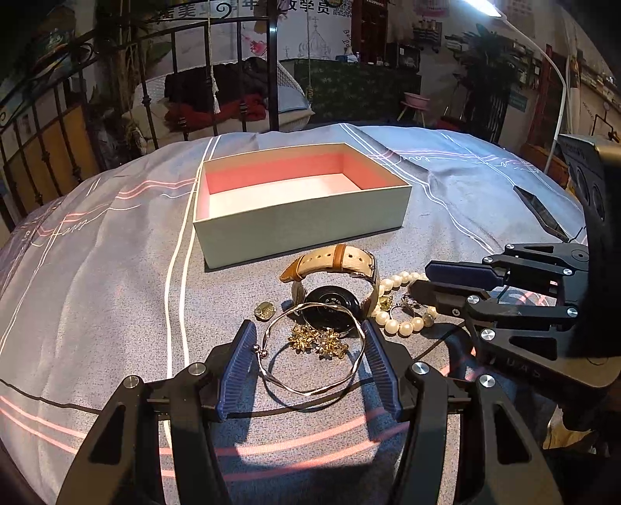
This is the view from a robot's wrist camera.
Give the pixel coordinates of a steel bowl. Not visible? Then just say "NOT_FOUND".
NOT_FOUND
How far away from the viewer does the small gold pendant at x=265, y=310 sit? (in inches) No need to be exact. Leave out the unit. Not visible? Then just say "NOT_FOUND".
6
